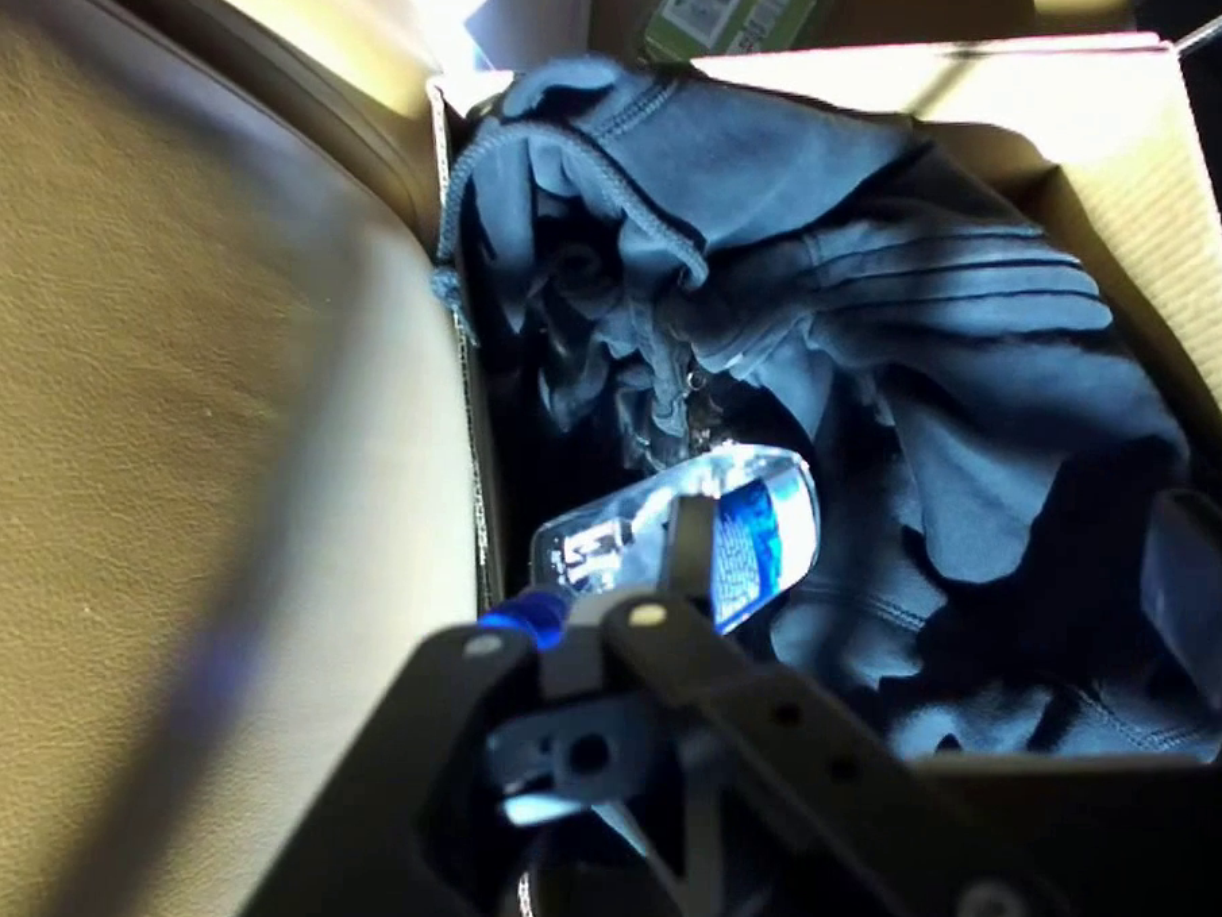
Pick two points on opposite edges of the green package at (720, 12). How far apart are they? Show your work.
Real span ≈ 10.6 cm
Opposite edges: (654, 12), (821, 12)
Span in the image = 821 - 654 = 167 px
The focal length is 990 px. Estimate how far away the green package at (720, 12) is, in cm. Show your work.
Depth = focal length * real span / span in the image = 990 * 10.6 / 167 = 62.8 cm
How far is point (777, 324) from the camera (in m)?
0.44
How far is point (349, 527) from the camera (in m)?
0.34
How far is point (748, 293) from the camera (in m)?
0.43
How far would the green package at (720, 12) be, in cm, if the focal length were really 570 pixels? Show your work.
Depth = focal length * real span / span in the image = 570 * 10.6 / 167 = 36.2 cm
